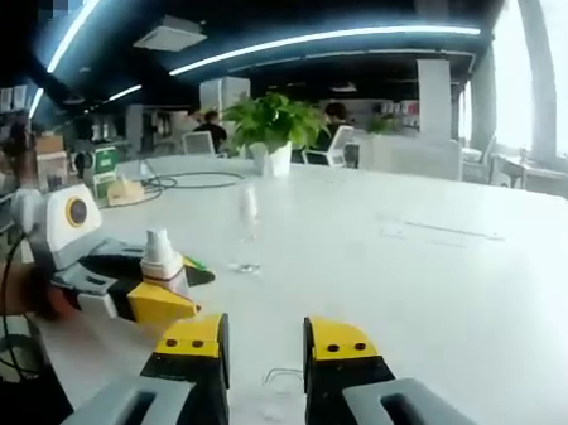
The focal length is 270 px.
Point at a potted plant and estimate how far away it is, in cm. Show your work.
Position in the image: (277, 124)
Opposite edges: (250, 149), (298, 101)
Size in the image = √((298 - 250)² + (149 - 101)²) = 68 px
Real size ≈ 24.9 cm
Distance = focal length · real size / size in the image = 270 · 24.9 / 68 = 98.9 cm
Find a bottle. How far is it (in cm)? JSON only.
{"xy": [160, 264], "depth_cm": 17.6}
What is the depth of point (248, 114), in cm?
88.9
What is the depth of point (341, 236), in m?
0.447
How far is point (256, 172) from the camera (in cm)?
110.0
